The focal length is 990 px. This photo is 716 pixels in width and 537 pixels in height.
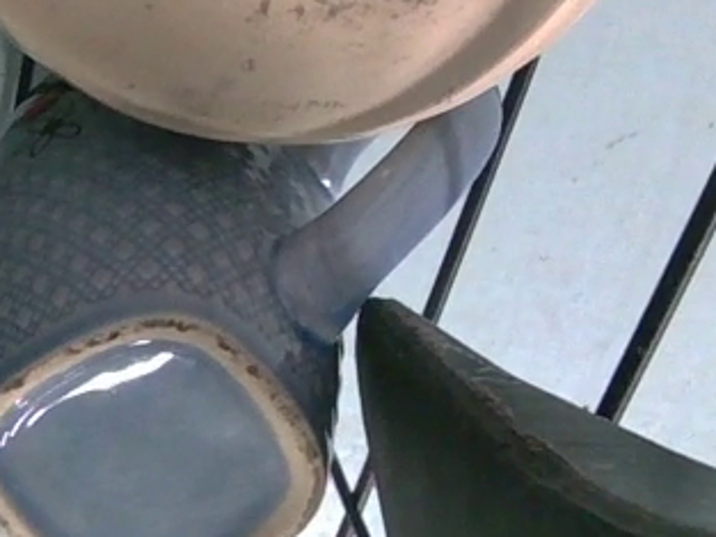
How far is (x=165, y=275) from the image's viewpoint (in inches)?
4.60

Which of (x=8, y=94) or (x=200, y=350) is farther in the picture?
(x=8, y=94)

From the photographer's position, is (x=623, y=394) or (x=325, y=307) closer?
(x=325, y=307)

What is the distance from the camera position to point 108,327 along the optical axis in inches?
4.45

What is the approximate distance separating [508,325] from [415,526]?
149mm

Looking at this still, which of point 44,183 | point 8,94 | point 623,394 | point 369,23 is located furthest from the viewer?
point 623,394

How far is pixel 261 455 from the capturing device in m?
0.126

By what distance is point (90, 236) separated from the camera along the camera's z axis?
0.388 ft

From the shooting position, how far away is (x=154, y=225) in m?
0.120

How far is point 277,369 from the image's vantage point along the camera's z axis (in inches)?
4.82

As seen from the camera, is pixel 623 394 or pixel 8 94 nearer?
pixel 8 94

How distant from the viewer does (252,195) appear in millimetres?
131

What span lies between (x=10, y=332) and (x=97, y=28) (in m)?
0.039

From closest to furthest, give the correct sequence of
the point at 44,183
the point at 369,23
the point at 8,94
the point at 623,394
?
1. the point at 369,23
2. the point at 44,183
3. the point at 8,94
4. the point at 623,394

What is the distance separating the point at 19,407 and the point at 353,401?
161 mm

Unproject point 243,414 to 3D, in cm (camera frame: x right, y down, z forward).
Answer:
(-1.4, 1.8, 12.2)

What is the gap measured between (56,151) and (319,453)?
5.3 cm

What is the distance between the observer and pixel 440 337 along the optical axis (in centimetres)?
12.8

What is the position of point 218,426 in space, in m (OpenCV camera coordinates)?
(-0.018, 0.020, 0.122)

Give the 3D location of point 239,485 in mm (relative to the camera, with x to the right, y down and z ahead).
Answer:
(-16, 28, 128)

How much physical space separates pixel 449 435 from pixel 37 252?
5.3 centimetres

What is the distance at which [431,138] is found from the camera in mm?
140
